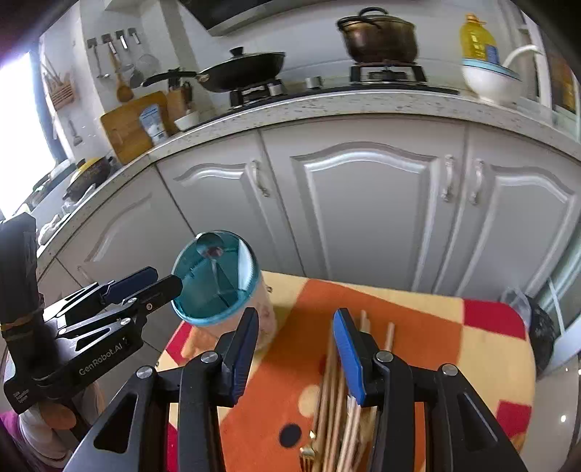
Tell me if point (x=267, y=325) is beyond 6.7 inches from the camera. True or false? True
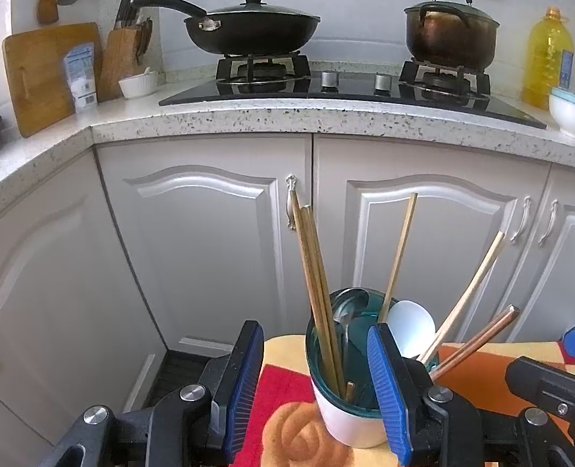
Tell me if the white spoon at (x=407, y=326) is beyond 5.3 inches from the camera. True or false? True
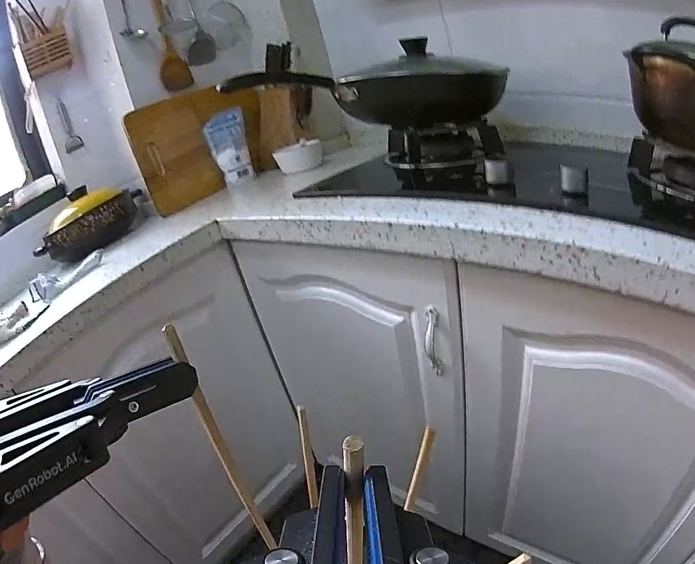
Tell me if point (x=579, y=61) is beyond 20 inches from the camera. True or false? True
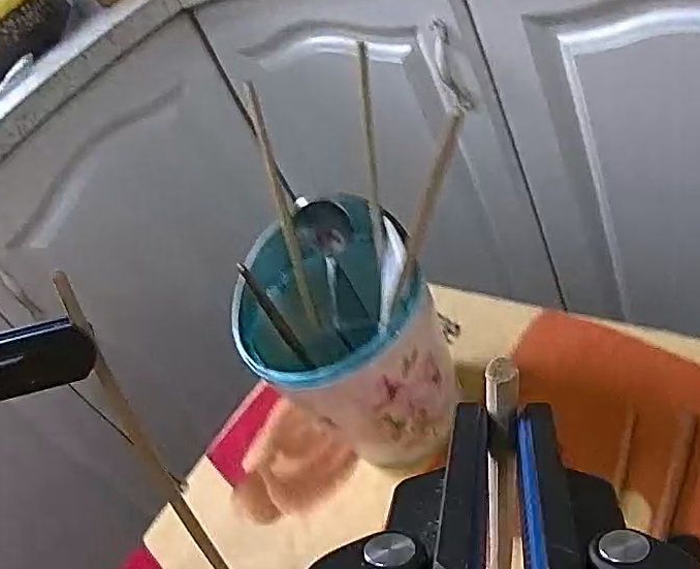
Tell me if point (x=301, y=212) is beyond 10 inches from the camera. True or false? True
